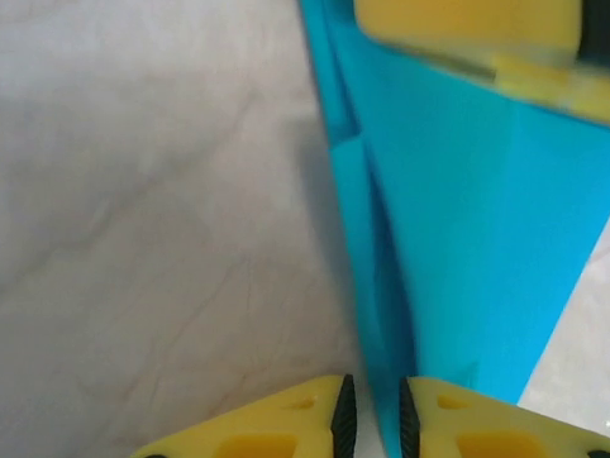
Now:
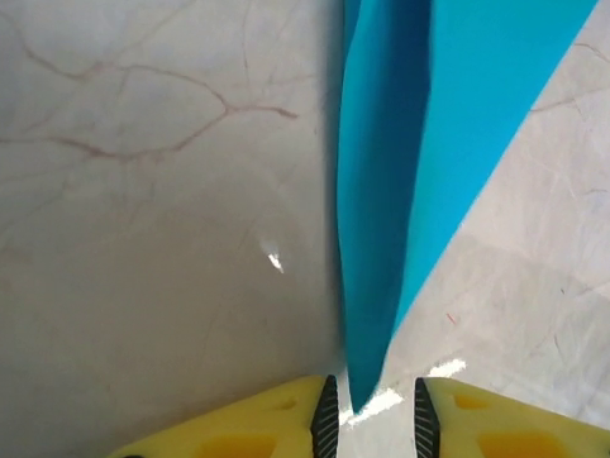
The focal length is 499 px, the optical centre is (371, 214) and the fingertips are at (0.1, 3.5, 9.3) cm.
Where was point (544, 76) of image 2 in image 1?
[598, 226]
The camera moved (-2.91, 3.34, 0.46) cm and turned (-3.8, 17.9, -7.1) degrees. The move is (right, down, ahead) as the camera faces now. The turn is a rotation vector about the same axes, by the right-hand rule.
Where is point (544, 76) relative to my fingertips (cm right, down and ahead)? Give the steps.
Same point in image 1: (598, 226)
Lens distortion: small
Corrected for the turn = (598, 226) rotated by (3.8, -17.9, 7.1) degrees = (428, 210)
Disparity in y = 210 - 76 = 134 px
Pixels from centre = 210 - 214 = -4 px
Depth = (focal length · move down - pixels from centre · move ahead) / disparity = (499 · 3.34 - (-4) · 0.46) / 134 = (1666.66 - (-1.84)) / 134 = 1668.5 / 134 = 12.5 cm
Right of the camera = (x - centre x) · depth / focal length = (544 - 371) · 12.5 / 499 = 4.3 cm
Down from the camera = (y - centre y) · depth / focal length = (76 - 214) · 12.5 / 499 = -3.5 cm
Offset = (right, down, depth) - fingertips = (4.3, -3.5, 12.5) - (0.1, 3.5, 9.3) = (4.2, -7.0, 3.2) cm
Is that point where the fingertips would close? no
